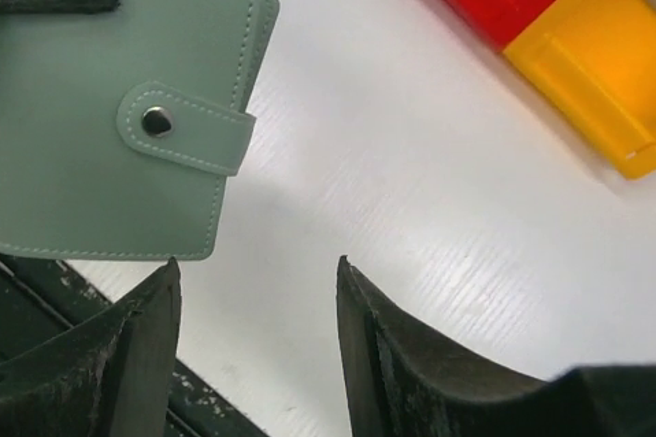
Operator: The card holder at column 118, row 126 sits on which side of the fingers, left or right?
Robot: left
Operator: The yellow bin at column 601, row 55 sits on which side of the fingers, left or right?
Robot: right
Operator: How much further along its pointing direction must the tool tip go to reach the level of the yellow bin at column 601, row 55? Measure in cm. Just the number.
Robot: 24.2
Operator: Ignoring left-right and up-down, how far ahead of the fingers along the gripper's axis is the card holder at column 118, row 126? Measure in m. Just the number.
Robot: 0.040
